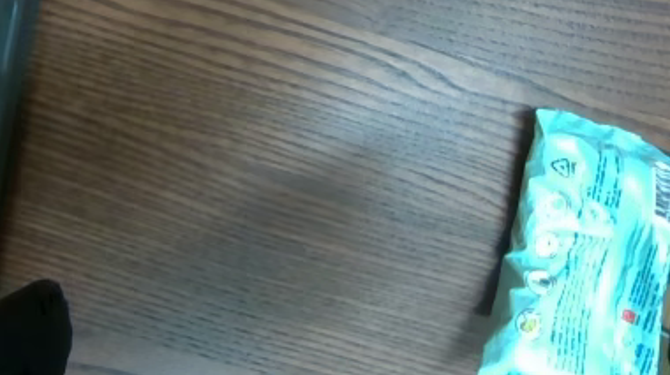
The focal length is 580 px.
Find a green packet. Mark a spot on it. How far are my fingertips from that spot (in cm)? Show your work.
Where the fingertips would meet: at (356, 316), depth ≈ 9.5 cm
Green packet: at (609, 192), depth ≈ 25.0 cm
Forward = object depth − fingertip depth = 25.0 − 9.5 = 15.5 cm
Right of the fingertips ≈ 10.9 cm
Down from the fingertips ≈ 0.1 cm
Distance = √(forward² + right² + down²) = √(15.5² + 10.9² + 0.1²) = 18.9 cm
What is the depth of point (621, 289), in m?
0.247
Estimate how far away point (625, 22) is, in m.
0.276
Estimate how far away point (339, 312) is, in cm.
26.5
